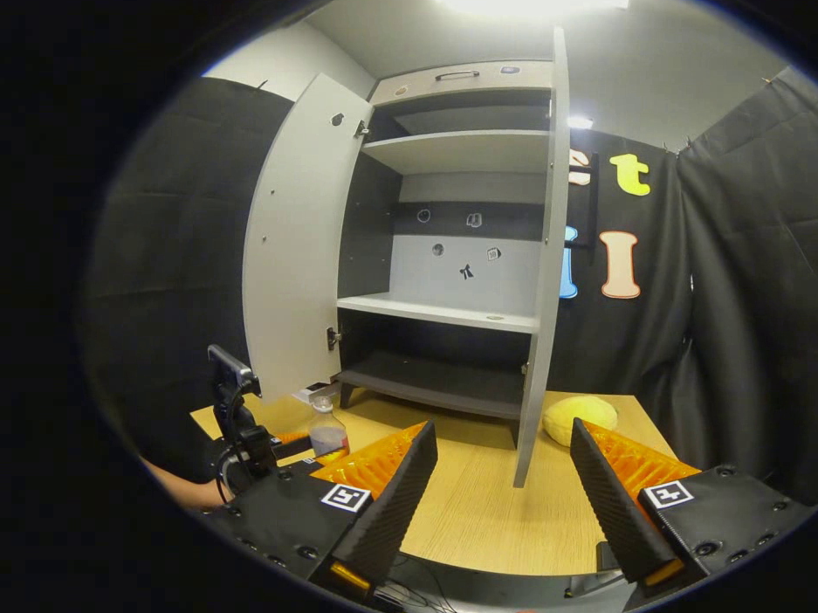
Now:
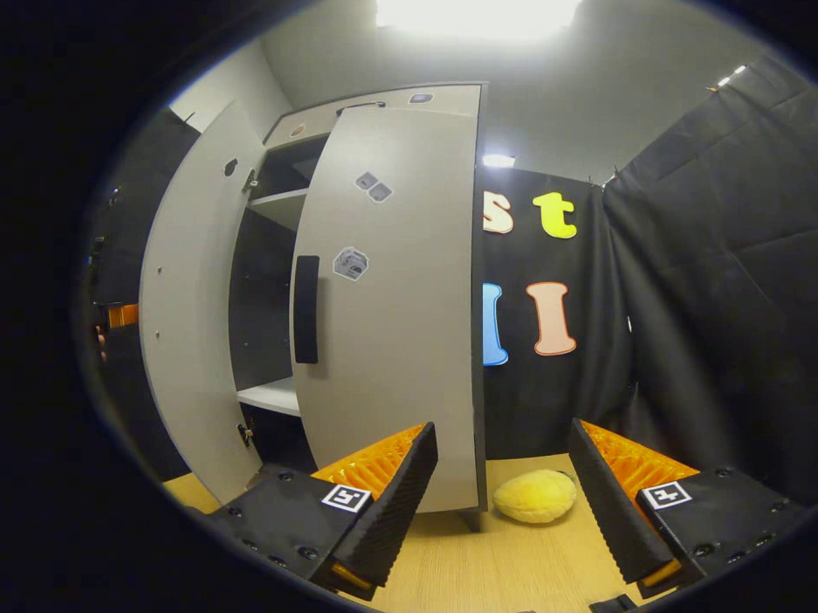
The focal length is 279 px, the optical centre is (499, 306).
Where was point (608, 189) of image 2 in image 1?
[682, 157]
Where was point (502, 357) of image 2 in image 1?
[572, 292]
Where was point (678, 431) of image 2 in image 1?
[720, 393]
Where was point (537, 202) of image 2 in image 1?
[614, 161]
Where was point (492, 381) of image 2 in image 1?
[562, 311]
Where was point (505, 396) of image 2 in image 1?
[569, 329]
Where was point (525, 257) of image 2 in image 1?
[601, 207]
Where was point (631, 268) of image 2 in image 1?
[697, 230]
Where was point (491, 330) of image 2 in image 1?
[566, 267]
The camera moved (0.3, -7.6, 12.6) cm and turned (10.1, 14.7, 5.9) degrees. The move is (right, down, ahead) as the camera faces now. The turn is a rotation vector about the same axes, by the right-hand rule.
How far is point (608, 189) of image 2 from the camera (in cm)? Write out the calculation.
Match in image 1: (682, 157)
Lens distortion: too large to triangulate
Estimated depth ≈ 113.9 cm
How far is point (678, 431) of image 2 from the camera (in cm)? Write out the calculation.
Match in image 1: (720, 393)
Lens distortion: too large to triangulate
Estimated depth ≈ 68.7 cm
